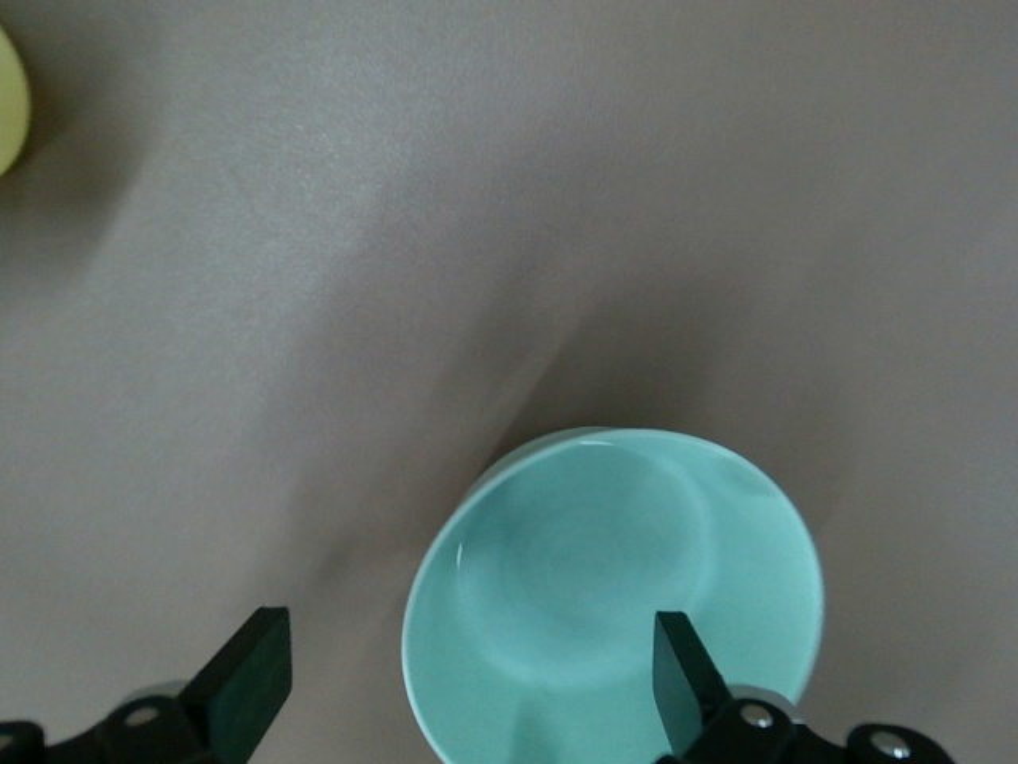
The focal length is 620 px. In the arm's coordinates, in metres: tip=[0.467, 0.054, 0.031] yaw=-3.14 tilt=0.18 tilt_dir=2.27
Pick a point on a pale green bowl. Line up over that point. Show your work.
Pale green bowl: pixel (598, 529)
Where the gripper would land: (469, 563)
Error right in the image ≈ 0.042 m
Error up in the image ≈ 0.008 m
Image right, in the arm's axes = (cos(yaw), sin(yaw)) = (cos(-3.14), sin(-3.14)) = (-1.000, -0.002)
Image up, in the arm's axes = (-sin(yaw), cos(yaw)) = (0.002, -1.000)
Move = error right × image right + error up × image up = 0.042 × (-1.000, -0.002) + 0.008 × (0.002, -1.000) = (-0.042, -0.008) m
Target = tip + move = (0.467, 0.054) + (-0.042, -0.008) = (0.425, 0.046) m
Distance to move = √((-0.042)² + (-0.008)²) = 0.043 m
Lined up already (within 0.02 m)? 0.043 ≥ 0.02, so no
